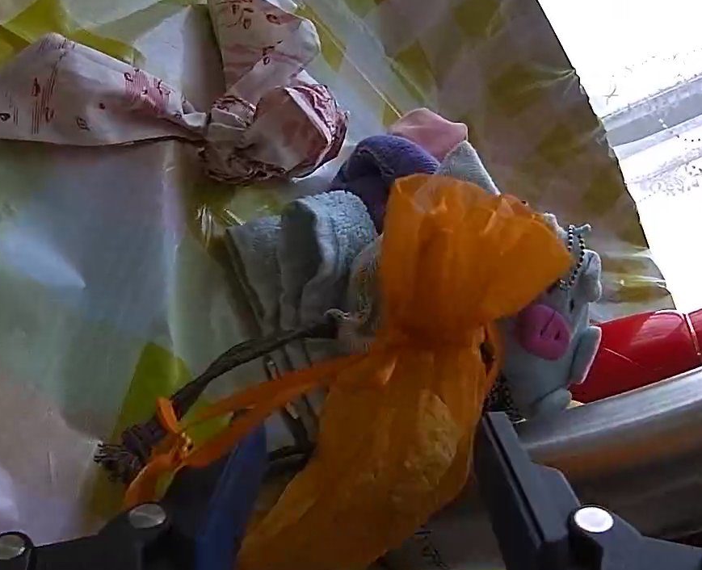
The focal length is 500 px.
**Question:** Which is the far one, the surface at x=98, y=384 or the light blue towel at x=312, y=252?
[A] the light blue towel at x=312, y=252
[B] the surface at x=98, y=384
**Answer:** A

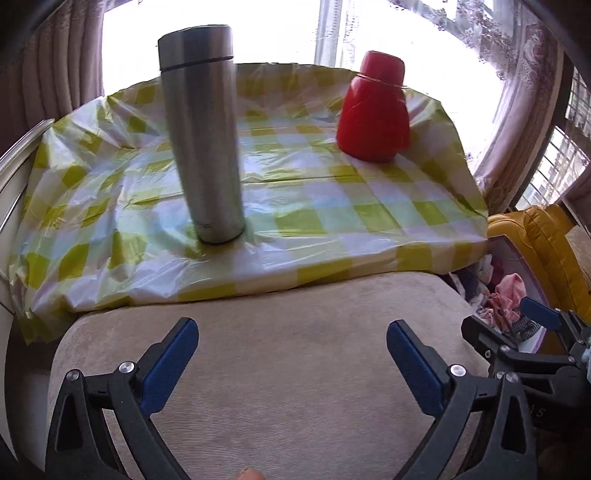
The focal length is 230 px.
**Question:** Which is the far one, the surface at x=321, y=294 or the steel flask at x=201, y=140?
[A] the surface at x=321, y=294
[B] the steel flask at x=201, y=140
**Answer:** A

